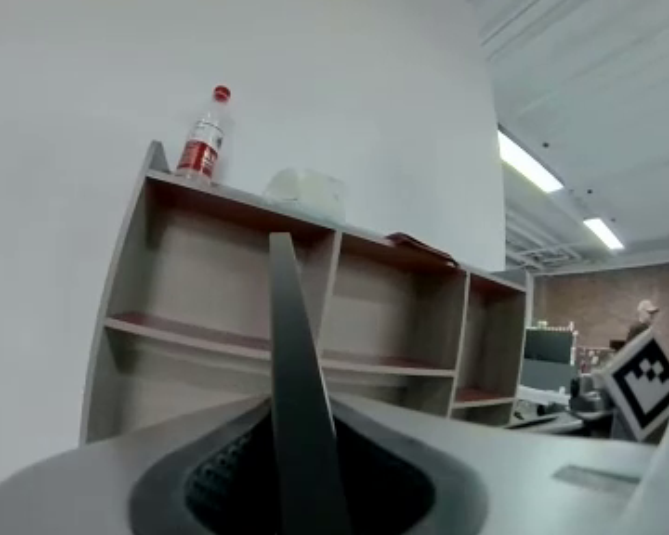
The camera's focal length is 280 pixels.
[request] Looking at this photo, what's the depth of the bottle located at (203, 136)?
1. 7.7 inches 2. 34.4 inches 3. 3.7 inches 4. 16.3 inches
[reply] 4. 16.3 inches
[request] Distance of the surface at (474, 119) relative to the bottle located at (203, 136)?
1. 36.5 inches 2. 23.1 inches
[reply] 1. 36.5 inches
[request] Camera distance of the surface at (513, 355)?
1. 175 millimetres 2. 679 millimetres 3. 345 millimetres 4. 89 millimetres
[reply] 2. 679 millimetres
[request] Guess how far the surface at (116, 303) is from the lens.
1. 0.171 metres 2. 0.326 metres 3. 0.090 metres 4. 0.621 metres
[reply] 2. 0.326 metres
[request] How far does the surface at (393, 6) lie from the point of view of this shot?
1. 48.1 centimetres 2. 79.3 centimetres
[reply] 2. 79.3 centimetres
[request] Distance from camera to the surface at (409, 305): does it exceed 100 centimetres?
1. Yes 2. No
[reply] 2. No
